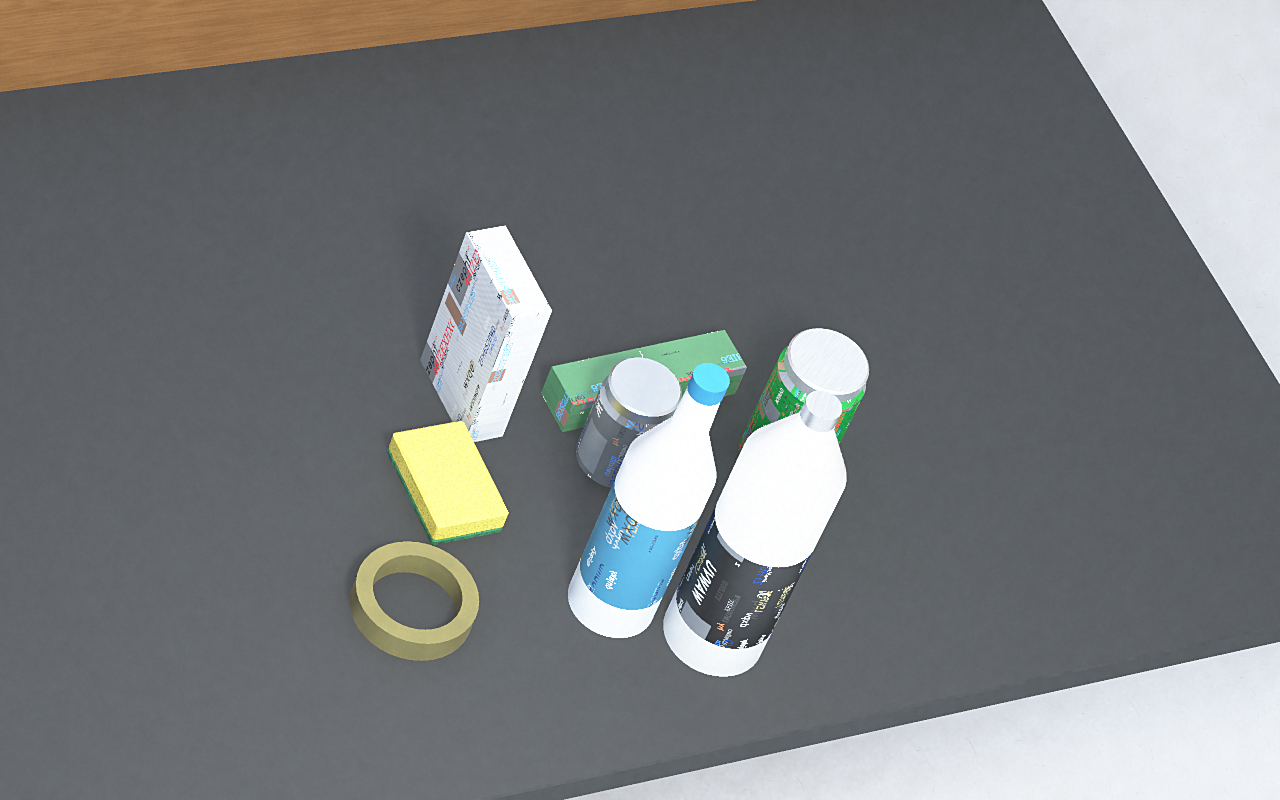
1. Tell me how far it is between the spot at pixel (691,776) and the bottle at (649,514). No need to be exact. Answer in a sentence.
A string stretched from the spot at pixel (691,776) to the bottle at (649,514) would measure 1.0m.
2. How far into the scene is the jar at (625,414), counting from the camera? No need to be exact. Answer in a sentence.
Relative to the camera, the jar at (625,414) sits at a depth of 3.4m.
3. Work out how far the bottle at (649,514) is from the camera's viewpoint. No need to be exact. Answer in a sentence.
From where the picture was taken, the bottle at (649,514) is about 3.2m away.
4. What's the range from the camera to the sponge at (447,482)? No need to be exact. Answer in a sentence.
From the look of it, the sponge at (447,482) is 3.3m from the camera.
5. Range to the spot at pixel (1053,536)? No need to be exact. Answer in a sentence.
The distance between the camera and the spot at pixel (1053,536) comes out to 3.5m.
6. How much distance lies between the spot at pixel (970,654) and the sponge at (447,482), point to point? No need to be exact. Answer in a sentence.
In the real scene, the spot at pixel (970,654) and the sponge at (447,482) are separated by 0.5m, point to point.
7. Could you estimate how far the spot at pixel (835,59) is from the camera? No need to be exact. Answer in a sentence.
The z-distance from the camera to the spot at pixel (835,59) is 3.8m.
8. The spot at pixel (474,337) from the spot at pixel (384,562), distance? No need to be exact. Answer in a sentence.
The distance of the spot at pixel (474,337) from the spot at pixel (384,562) is about 0.2m.
